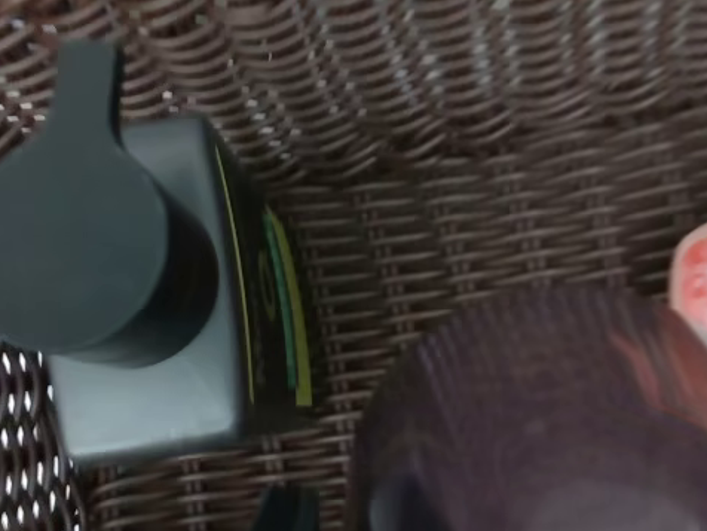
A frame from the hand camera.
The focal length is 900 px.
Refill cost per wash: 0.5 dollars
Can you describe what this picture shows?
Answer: A dark pump bottle with a yellow and green label stands on brown woven wicker, with a dark rounded object beside it and part of a pink and white item at the right edge.
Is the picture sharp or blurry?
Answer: Somewhat blurry
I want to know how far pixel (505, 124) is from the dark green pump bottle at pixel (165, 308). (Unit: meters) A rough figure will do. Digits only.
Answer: 0.15
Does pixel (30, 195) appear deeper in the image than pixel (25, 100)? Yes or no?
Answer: No
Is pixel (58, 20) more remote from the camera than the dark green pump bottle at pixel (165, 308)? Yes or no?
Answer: Yes
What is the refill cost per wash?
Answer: 0.5 dollars
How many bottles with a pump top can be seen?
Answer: One
